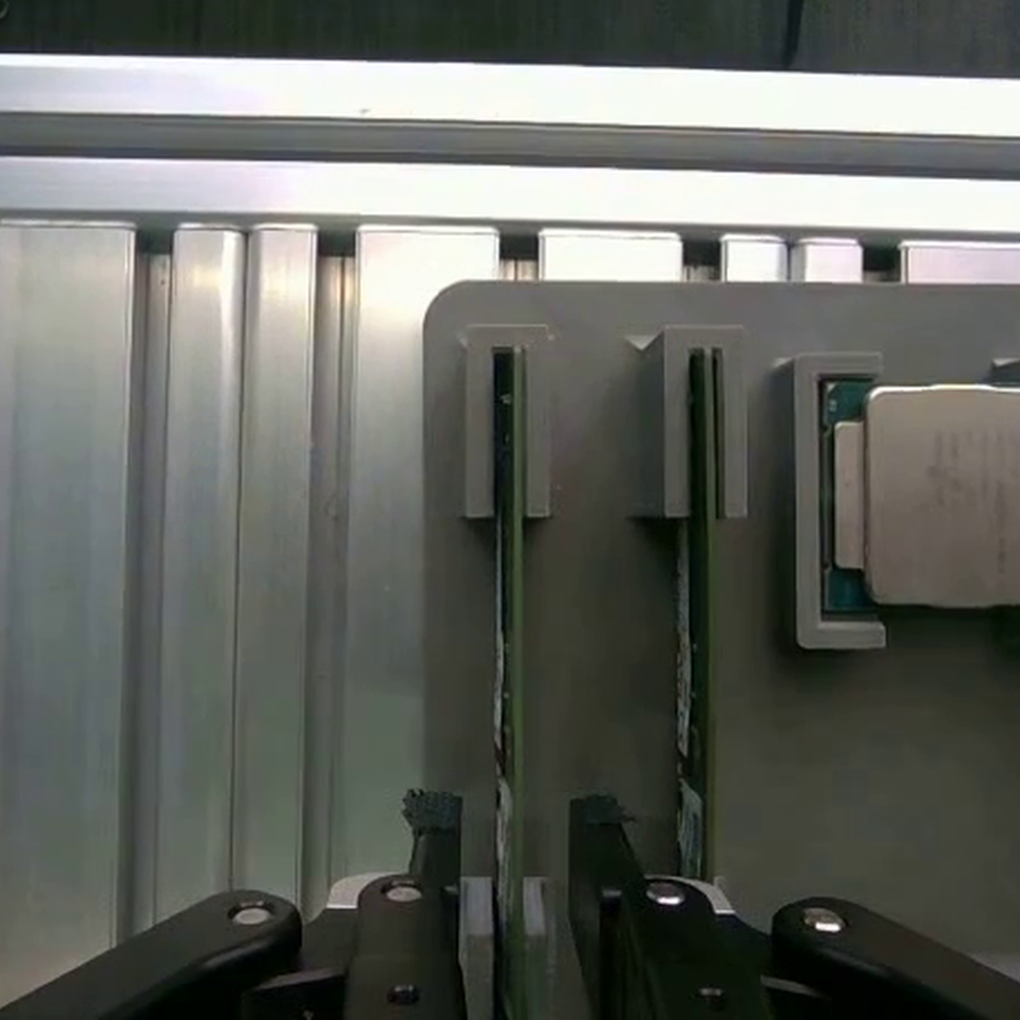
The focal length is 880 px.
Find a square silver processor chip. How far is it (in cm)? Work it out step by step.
Position in the image: (962, 459)
Opposite edges: (961, 385), (964, 607)
Apparent span = √((964 − 961)² + (607 − 385)²) = 222 px
Real span ≈ 4.3 cm
Distance from the camera = focal length × real span ÷ apparent span = 880 × 4.3 ÷ 222 = 17.0 cm
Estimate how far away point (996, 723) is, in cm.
18.2
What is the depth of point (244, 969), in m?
0.086
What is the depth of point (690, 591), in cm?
16.6
